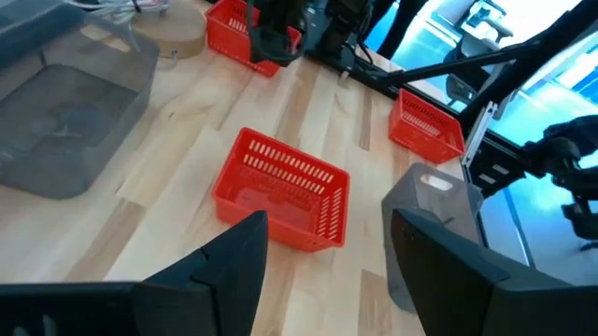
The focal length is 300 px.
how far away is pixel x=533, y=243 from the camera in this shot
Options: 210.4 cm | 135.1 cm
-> 210.4 cm
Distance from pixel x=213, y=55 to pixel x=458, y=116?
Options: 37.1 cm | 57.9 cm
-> 57.9 cm
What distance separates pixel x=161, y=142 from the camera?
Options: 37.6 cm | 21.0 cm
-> 37.6 cm
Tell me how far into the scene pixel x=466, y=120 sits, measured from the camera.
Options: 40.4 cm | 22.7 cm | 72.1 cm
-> 72.1 cm
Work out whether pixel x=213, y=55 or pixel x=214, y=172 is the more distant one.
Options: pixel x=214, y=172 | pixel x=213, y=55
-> pixel x=213, y=55
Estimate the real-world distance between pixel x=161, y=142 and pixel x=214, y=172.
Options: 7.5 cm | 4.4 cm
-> 7.5 cm
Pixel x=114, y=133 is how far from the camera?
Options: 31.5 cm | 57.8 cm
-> 31.5 cm
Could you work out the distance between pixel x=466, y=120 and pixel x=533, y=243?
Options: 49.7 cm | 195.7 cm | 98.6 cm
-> 195.7 cm
